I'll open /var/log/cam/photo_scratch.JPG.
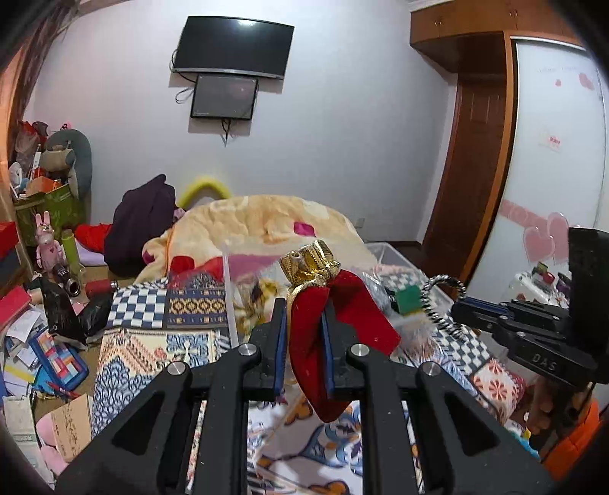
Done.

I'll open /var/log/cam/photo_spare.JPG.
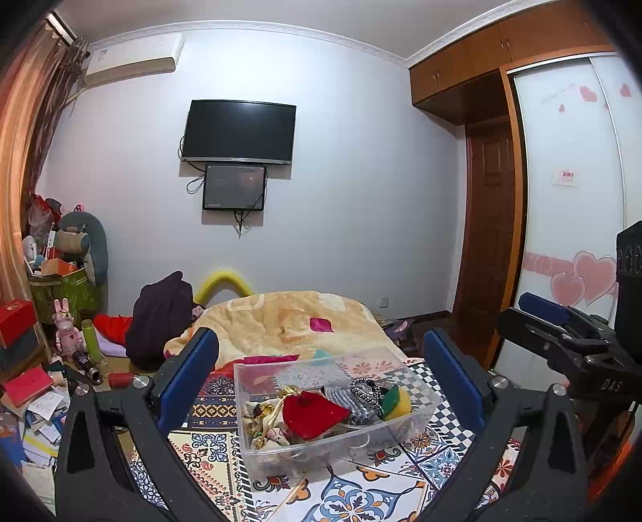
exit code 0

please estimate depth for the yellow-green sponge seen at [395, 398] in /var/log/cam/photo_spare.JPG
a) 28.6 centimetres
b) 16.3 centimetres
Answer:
a
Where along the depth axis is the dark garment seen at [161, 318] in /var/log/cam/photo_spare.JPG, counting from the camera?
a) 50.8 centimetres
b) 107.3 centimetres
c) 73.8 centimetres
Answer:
c
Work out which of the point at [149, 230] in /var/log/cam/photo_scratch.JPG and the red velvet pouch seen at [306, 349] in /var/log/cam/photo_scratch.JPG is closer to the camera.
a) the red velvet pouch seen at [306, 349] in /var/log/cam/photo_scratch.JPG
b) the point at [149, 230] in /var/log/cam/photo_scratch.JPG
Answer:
a
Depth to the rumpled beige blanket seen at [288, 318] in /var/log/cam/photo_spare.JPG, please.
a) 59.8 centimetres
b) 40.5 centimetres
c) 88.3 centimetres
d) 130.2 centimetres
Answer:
c
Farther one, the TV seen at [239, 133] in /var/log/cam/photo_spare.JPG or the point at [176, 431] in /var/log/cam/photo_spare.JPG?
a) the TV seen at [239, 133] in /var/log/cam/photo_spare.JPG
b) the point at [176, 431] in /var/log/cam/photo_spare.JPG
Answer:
a
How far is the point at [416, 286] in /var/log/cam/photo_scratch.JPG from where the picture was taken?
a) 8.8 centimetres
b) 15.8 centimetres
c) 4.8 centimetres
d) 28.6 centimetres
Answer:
d
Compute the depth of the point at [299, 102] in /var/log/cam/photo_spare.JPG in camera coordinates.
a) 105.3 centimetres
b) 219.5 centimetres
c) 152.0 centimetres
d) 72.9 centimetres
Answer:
c
